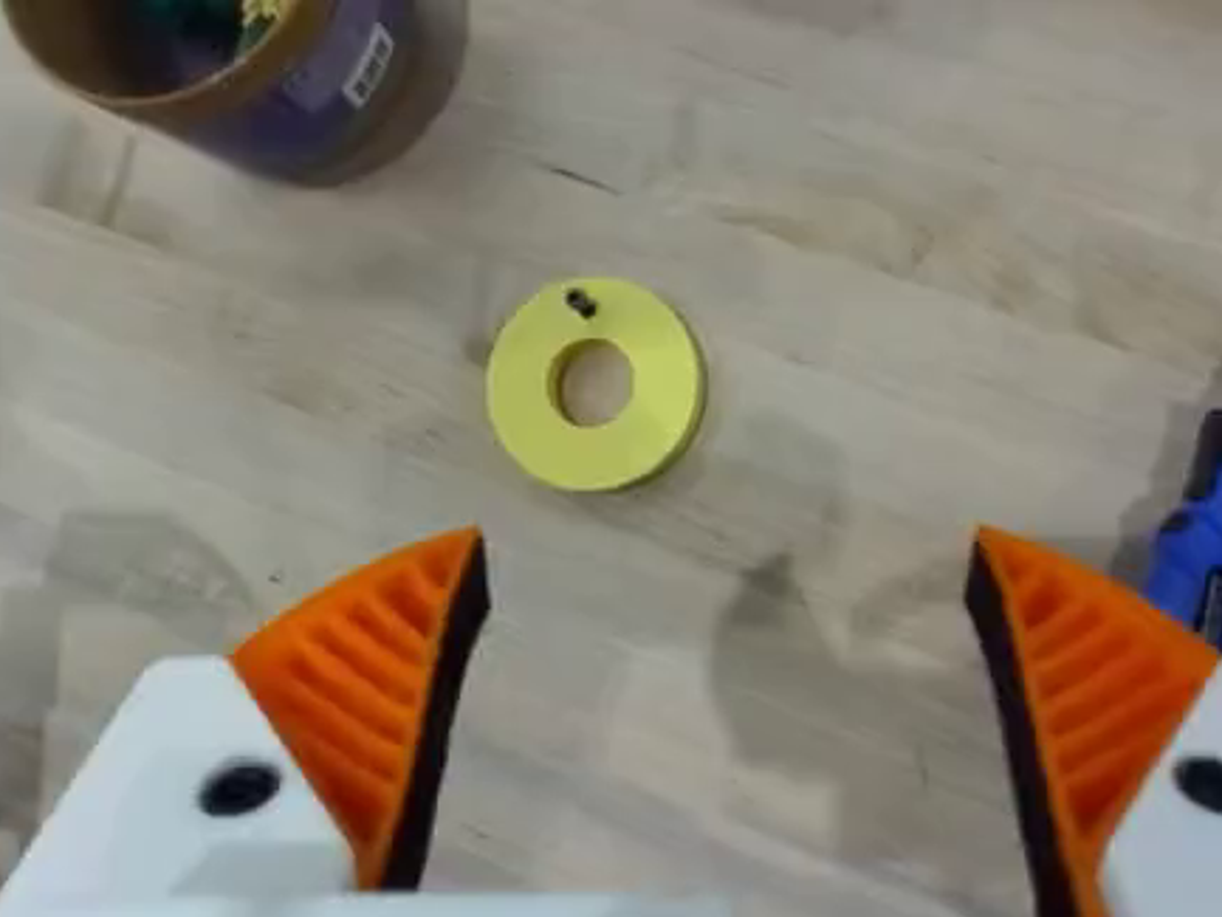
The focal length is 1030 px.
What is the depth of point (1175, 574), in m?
0.361
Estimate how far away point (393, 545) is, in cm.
45.0
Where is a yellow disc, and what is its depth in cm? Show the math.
Pixel: (608, 455)
Opposite edges: (489, 385), (704, 385)
Apparent span = 704 - 489 = 215 px
Physical span ~ 9.0 cm
Depth = focal length * physical span / apparent span = 1030 * 9.0 / 215 = 43.1 cm
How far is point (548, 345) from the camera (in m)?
0.428
